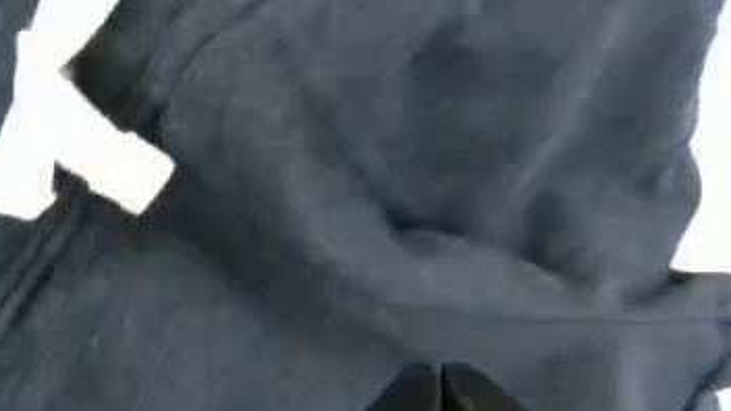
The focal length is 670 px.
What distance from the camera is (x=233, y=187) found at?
0.142 meters

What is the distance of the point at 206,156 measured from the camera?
14.2 centimetres

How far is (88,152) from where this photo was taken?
5.02 inches

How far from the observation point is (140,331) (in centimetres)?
13.5

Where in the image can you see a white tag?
(61,106)

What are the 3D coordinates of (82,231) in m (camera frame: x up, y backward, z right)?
(-0.005, -0.135, -0.057)

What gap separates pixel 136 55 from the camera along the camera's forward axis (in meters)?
0.143

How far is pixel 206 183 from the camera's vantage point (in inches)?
5.59

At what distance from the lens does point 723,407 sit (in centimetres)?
24.7

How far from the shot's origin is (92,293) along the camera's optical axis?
0.134m
